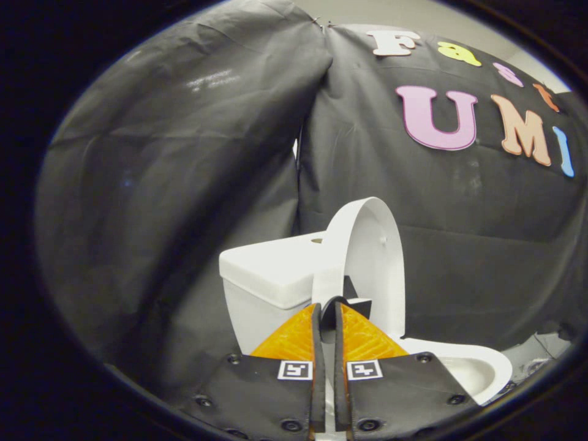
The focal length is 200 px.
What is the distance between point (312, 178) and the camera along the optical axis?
64.8cm

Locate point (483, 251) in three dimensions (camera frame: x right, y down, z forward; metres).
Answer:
(0.632, 0.116, 0.443)

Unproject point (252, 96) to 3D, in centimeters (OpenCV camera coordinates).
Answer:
(-12.1, -34.7, 39.7)

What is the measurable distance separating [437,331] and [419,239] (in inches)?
18.49

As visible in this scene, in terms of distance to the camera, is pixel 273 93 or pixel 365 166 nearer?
pixel 273 93

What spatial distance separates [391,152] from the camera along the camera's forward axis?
0.56 meters

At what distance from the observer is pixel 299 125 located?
1.962 ft

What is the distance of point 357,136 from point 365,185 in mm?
204

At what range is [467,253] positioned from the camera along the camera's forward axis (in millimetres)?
473

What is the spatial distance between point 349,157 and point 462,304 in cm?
75.2

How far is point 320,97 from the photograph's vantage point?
0.63m

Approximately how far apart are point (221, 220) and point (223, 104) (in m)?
0.30

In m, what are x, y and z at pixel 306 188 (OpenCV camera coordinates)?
(0.039, -0.122, 0.656)

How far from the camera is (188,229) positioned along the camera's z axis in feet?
1.17

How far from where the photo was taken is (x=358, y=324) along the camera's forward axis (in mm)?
100

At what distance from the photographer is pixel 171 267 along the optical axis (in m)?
0.33

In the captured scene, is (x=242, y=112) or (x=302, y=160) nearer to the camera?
(x=242, y=112)

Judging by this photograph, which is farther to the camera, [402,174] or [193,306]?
[402,174]

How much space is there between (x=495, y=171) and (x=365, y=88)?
586mm

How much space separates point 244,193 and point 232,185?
55mm

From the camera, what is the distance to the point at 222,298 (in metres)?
0.41
